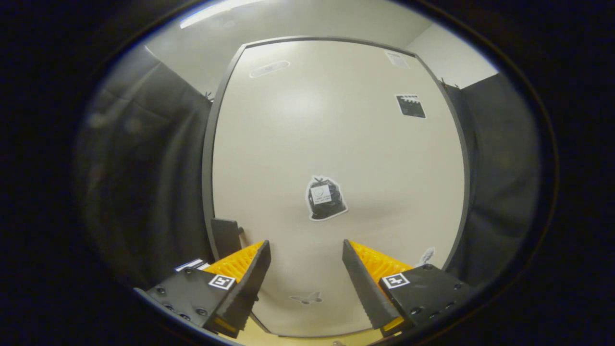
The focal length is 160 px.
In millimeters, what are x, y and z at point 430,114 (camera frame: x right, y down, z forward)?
(147, -92, 137)

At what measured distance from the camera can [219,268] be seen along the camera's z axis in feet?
0.257

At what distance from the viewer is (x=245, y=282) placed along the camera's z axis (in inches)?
2.69

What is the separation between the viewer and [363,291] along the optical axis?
0.243 feet

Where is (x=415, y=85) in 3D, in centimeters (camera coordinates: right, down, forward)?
(14.2, -14.6, 14.1)

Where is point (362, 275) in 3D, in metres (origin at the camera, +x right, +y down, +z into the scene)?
(0.035, 0.075, 0.085)

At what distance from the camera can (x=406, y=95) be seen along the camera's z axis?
5.58 inches

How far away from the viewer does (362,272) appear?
0.284 feet

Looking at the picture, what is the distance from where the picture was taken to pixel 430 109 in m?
0.137

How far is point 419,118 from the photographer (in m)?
0.138

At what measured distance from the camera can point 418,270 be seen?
0.064 m

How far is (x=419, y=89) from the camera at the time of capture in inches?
5.52

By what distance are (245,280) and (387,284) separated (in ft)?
0.272
